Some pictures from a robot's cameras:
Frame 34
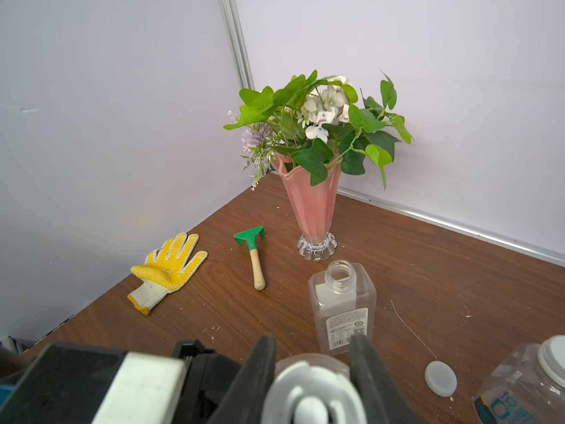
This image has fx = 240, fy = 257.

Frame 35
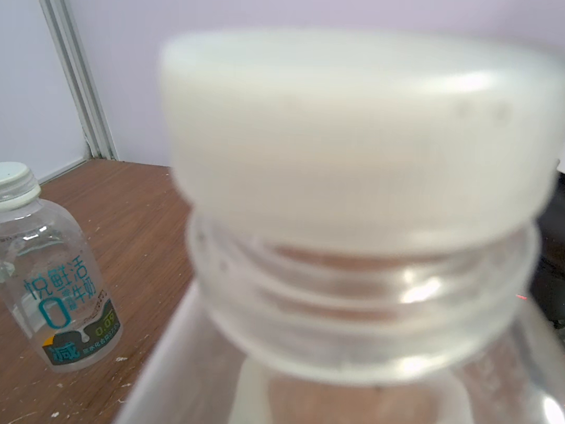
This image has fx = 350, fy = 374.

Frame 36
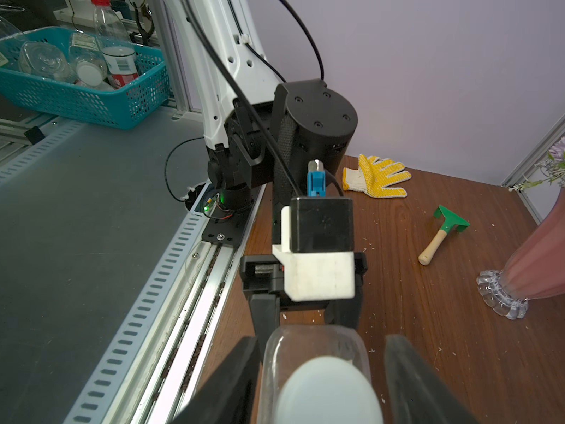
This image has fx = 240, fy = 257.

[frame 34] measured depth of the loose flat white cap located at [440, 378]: 12.6 inches.
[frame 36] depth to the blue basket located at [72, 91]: 24.5 inches.
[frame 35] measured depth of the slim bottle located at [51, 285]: 11.7 inches.
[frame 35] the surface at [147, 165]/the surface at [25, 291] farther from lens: The surface at [147, 165].
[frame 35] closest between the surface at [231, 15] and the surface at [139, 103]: The surface at [231, 15].
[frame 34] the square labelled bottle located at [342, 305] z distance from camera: 12.3 inches.
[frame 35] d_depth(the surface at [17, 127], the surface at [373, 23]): 4.7 inches.
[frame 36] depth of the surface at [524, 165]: 23.7 inches.
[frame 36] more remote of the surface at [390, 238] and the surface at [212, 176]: The surface at [390, 238].
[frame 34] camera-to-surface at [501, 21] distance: 13.1 inches.
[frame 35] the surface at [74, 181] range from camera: 26.5 inches.
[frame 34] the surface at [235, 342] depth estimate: 16.7 inches.
